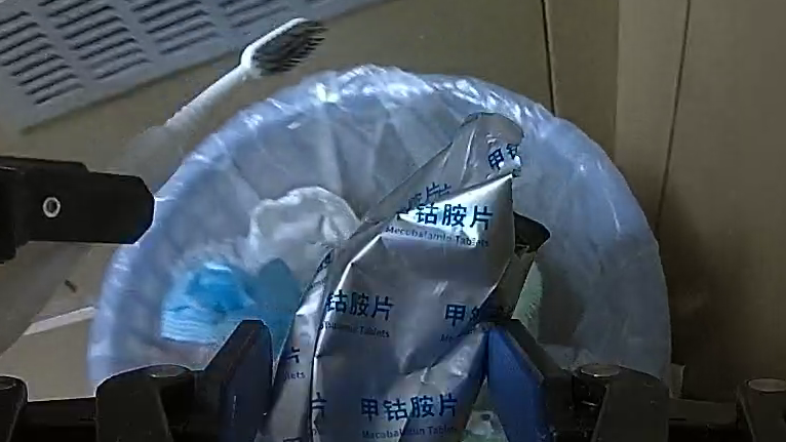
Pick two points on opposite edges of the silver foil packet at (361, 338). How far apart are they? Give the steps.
True span ~ 3.5 cm
Opposite edges: (300, 306), (473, 398)
Apparent span = sqrt((473 - 300)**2 + (398 - 306)**2) = 196 px
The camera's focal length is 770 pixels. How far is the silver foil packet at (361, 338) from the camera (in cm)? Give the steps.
Distance = focal length * true span / apparent span = 770 * 3.5 / 196 = 13.8 cm
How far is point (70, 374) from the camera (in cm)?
62.8
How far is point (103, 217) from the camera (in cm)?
18.1
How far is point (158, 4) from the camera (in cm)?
34.4
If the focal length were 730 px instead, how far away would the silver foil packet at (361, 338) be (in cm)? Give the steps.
Distance = focal length * true span / apparent span = 730 * 3.5 / 196 = 13.0 cm
